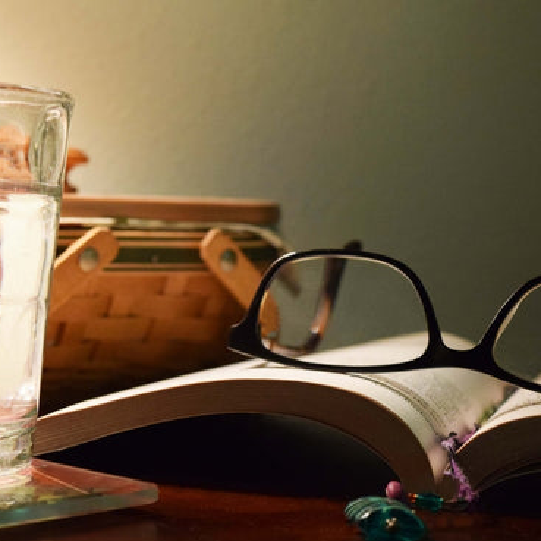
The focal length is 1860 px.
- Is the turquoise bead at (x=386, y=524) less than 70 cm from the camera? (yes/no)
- yes
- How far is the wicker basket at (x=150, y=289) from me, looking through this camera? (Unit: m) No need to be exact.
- approximately 0.63 m
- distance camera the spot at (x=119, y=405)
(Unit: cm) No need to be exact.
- approximately 50 cm
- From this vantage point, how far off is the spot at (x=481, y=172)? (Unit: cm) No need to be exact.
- approximately 85 cm
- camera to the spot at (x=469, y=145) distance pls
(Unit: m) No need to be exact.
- approximately 0.85 m
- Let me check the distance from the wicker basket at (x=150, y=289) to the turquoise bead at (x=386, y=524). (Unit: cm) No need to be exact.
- approximately 22 cm
